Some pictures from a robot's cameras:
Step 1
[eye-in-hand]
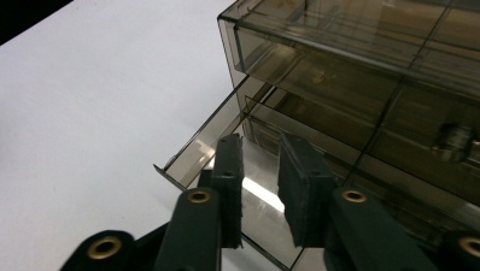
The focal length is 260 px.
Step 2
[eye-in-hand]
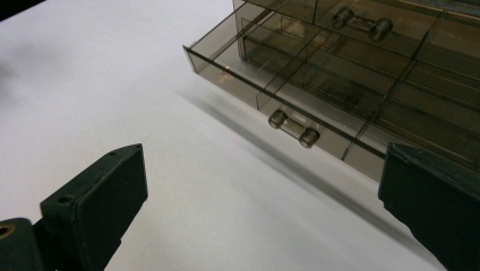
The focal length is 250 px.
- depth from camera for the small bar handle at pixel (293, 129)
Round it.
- 16 centimeters.
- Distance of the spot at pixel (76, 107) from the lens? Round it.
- 27 centimeters.
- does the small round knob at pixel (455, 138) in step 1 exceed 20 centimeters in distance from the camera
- No.
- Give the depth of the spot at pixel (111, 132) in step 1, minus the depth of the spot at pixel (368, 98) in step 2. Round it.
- 4 centimeters.
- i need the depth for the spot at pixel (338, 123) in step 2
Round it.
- 22 centimeters.
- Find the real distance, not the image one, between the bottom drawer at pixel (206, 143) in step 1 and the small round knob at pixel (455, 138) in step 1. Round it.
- 11 centimeters.
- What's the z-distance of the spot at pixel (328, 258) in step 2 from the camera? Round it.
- 16 centimeters.
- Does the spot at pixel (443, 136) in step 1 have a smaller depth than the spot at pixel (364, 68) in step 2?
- Yes.
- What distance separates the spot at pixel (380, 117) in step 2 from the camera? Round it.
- 21 centimeters.
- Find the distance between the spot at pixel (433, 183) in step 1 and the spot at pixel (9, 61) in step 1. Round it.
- 47 centimeters.
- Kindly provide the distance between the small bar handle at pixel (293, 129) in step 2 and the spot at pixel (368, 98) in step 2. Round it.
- 8 centimeters.
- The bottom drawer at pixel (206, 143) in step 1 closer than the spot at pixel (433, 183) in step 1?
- No.
